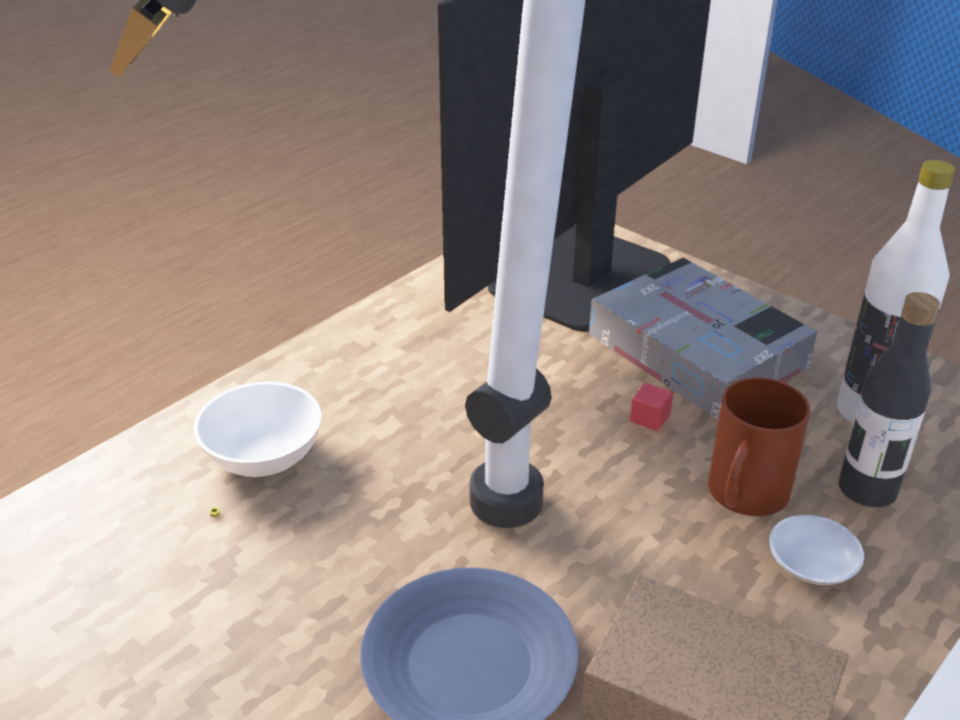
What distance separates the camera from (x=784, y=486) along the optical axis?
1.069 m

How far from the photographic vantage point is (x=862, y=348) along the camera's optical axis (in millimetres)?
1153

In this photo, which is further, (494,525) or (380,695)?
(494,525)

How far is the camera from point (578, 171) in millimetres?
1326

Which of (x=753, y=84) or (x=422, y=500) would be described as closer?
(x=422, y=500)

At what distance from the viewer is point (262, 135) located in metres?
3.853

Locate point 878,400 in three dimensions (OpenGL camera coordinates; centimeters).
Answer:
(37.9, -3.9, -102.6)

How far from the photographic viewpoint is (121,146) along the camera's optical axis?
12.398 ft

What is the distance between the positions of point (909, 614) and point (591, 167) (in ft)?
2.048

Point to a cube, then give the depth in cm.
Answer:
[651,406], 117.3 cm

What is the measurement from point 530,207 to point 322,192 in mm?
2738

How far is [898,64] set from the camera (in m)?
3.874

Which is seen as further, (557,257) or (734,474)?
(557,257)

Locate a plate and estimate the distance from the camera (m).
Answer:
[469, 649], 0.946 m

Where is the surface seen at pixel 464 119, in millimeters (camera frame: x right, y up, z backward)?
(-16, 245, -1097)

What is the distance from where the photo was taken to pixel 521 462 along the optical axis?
40.96 inches

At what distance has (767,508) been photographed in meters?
1.078

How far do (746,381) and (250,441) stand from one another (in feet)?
1.733

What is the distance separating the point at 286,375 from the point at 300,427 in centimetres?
11.9
